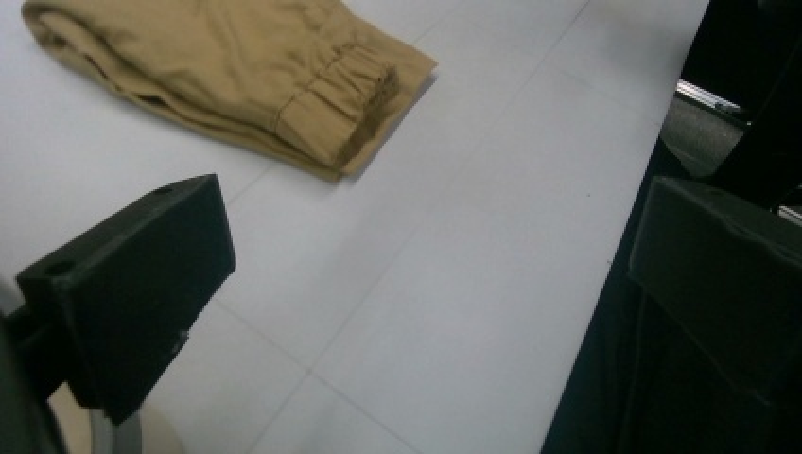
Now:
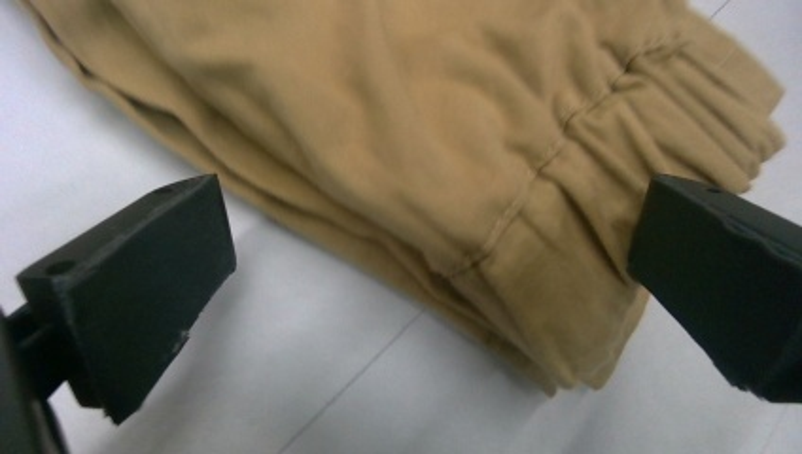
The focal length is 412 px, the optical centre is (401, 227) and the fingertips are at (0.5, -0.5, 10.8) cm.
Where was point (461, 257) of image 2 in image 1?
[272, 115]
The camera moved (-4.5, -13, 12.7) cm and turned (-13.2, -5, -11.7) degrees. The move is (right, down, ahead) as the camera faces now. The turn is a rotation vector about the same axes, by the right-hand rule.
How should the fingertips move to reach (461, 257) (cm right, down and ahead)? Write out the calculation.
Match in image 1: (272, 115)
Lens distortion: small
Corrected for the turn = (272, 115) rotated by (13.2, 5, 11.7) degrees = (337, -15)
Disparity in y = -15 - 257 = -272 px
Pixels from centre = -15 - 227 = -242 px
Depth = (focal length * move down - pixels from centre * move ahead) / disparity = (412 * (-13) - (-242) * 12.7) / (-272) = (-5356 - (-3073.4)) / (-272) = -2282.6 / (-272) = 8.4 cm
Right of the camera = (x - centre x) * depth / focal length = (461 - 401) * 8.4 / 412 = 1.2 cm
Down from the camera = (y - centre y) * depth / focal length = (257 - 227) * 8.4 / 412 = 0.6 cm
From the fingertips = (right, down, depth) - fingertips = (1.2, 0.6, 8.4) - (0.5, -0.5, 10.8) = (0.7, 1.1, -2.4) cm
If I closed now, would that point be between the fingertips? maybe
